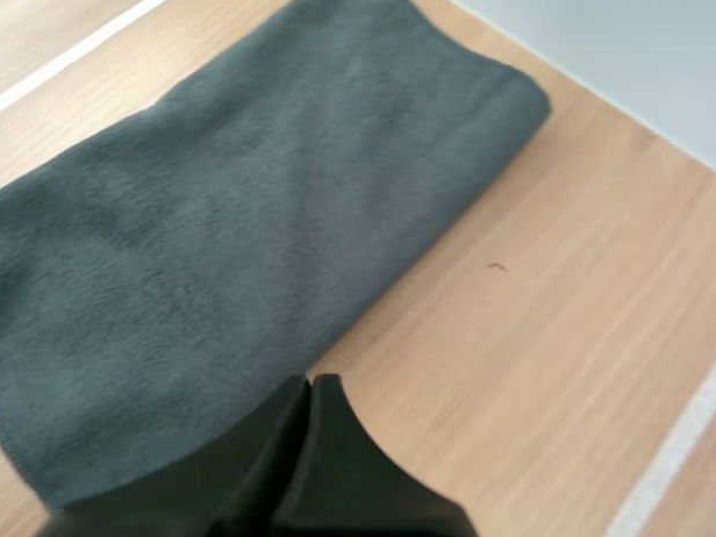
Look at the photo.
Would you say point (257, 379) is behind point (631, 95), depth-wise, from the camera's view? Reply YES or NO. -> NO
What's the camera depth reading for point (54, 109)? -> approx. 30.4 cm
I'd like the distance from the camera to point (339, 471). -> approx. 6.7 cm
